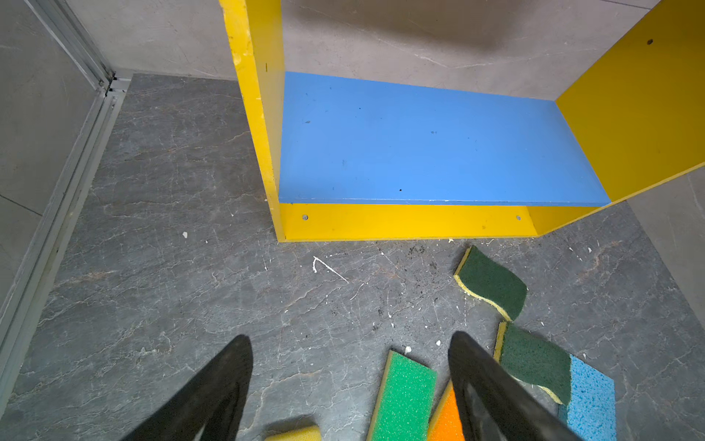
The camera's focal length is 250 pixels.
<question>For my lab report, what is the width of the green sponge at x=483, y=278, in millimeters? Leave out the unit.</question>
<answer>69</answer>
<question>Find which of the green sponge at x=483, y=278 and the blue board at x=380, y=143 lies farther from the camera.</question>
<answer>green sponge</answer>
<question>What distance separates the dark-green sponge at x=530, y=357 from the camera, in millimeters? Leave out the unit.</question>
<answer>378</answer>
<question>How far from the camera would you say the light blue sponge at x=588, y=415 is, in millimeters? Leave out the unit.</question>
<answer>365</answer>
